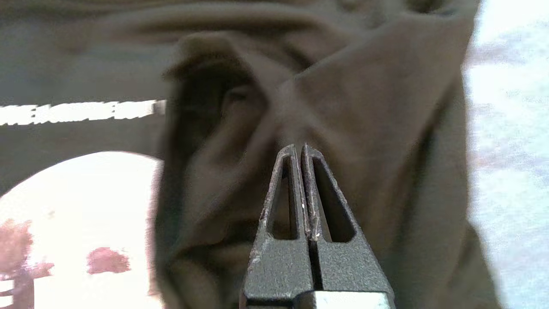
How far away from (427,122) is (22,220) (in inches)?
7.71

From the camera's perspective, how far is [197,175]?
128 mm

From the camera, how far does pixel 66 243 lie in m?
0.13

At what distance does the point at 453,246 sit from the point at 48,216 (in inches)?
7.39

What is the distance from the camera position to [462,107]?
5.29 inches

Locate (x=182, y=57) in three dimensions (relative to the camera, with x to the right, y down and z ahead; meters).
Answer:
(-0.046, -0.048, 0.136)

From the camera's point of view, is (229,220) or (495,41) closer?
(229,220)

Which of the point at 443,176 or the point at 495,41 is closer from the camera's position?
the point at 443,176

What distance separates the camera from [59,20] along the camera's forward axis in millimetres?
142

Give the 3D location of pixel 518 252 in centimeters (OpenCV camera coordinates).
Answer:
(14.5, 5.8, 16.3)

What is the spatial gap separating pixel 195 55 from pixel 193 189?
0.215ft

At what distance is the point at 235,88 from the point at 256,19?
4.1 cm

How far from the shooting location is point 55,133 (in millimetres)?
134

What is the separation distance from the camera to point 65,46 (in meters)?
0.14

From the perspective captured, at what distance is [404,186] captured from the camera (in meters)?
0.13

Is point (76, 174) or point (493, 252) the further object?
point (493, 252)

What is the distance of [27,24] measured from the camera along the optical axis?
140 mm

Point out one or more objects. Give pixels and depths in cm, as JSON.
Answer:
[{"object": "sleeve fabric", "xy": [364, 107], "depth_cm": 13.0}]
